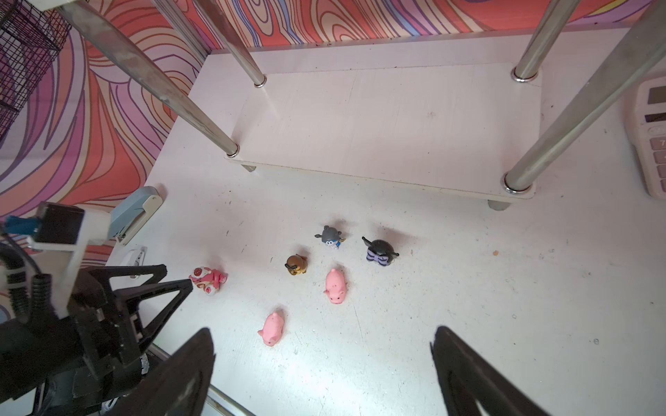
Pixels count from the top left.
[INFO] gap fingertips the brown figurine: 0.296 meters
